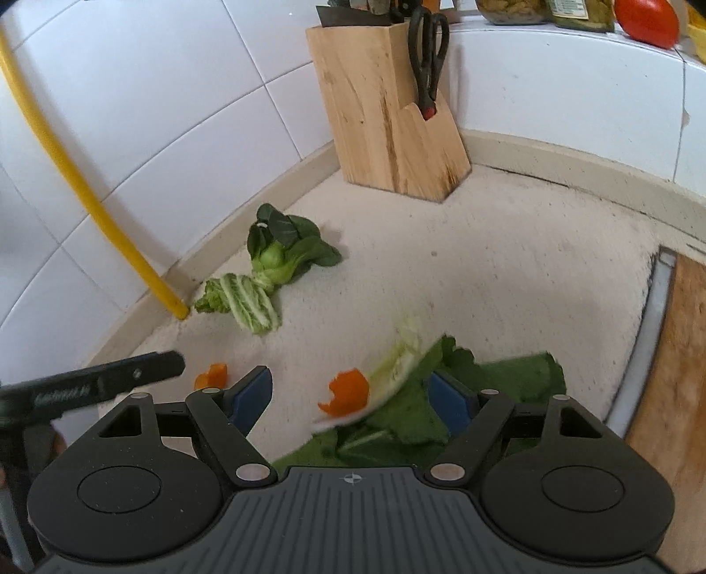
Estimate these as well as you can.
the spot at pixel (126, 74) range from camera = 23.6 centimeters
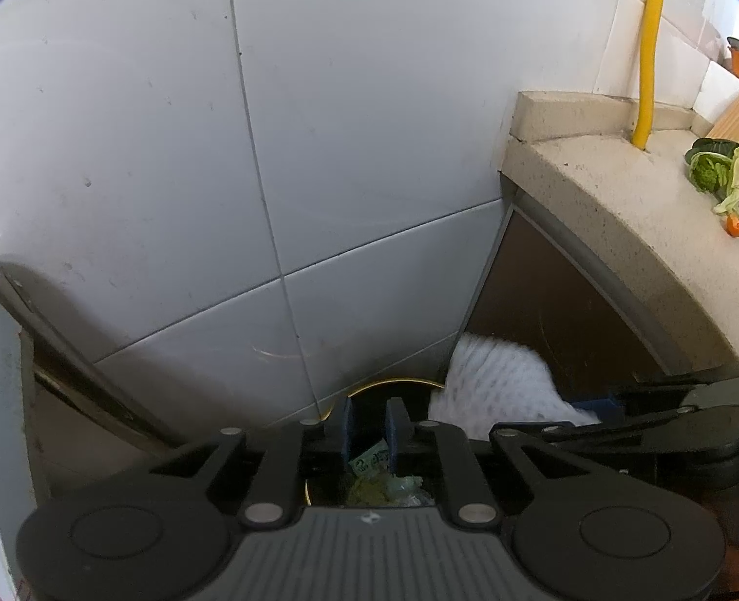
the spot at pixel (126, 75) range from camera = 10.9 centimeters
